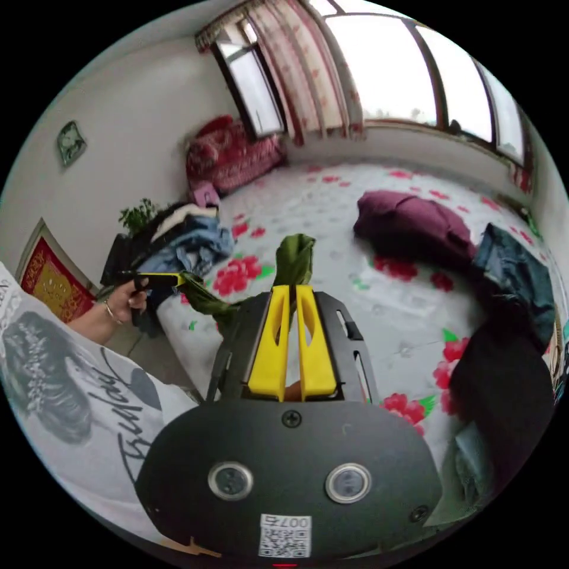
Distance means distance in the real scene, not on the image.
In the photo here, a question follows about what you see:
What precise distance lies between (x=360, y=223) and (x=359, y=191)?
1.555 ft

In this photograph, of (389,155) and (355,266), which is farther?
(389,155)

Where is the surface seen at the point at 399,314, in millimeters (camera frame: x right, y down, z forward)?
(279, 57, 342)

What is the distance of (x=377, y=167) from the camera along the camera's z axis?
103.2 centimetres

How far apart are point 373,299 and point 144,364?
6.827ft

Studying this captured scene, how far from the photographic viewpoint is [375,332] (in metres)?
0.336

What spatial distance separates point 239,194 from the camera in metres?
1.302

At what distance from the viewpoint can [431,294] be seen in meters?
0.341

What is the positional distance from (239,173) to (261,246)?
1203mm

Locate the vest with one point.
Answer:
(293, 261)

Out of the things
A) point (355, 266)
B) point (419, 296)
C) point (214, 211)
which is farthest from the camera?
point (214, 211)

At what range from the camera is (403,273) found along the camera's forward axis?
40.4 centimetres

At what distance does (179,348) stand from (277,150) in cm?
204.8

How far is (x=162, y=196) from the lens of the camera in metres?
1.302

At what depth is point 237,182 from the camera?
4.509 ft

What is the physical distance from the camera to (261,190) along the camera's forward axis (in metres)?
1.199

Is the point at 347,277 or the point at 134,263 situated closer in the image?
the point at 347,277

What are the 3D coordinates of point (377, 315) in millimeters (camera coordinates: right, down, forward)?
(226, 58, 360)
